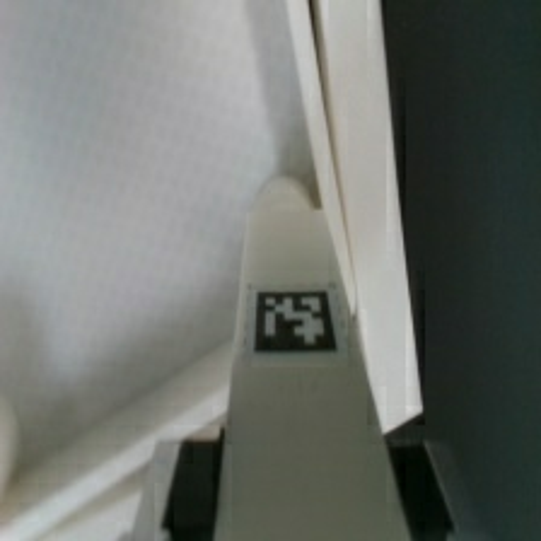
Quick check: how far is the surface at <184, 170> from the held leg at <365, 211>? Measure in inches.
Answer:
Somewhere around 3.2 in.
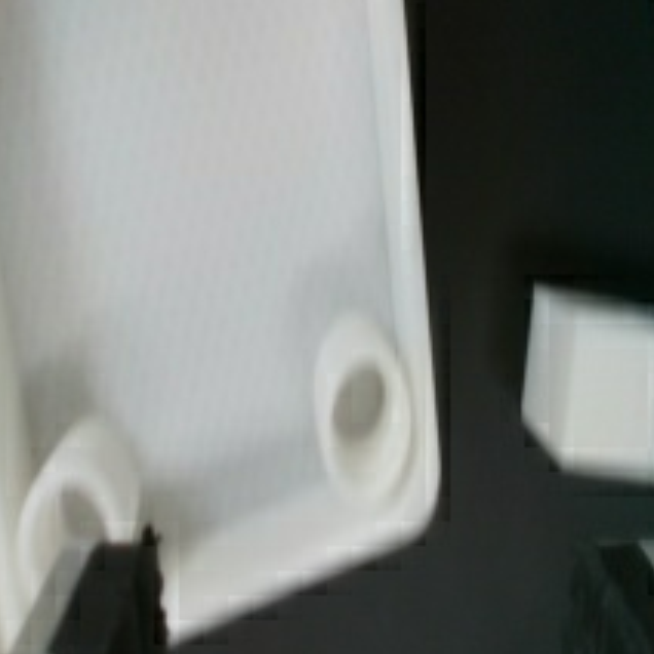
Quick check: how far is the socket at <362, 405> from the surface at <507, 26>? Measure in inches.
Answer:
Somewhere around 4.0 in.
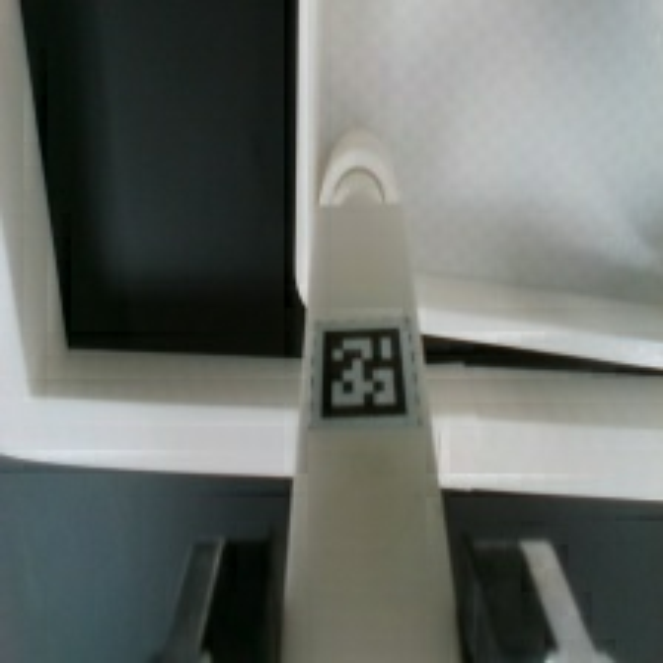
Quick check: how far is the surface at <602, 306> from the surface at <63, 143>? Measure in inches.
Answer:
Somewhere around 9.7 in.
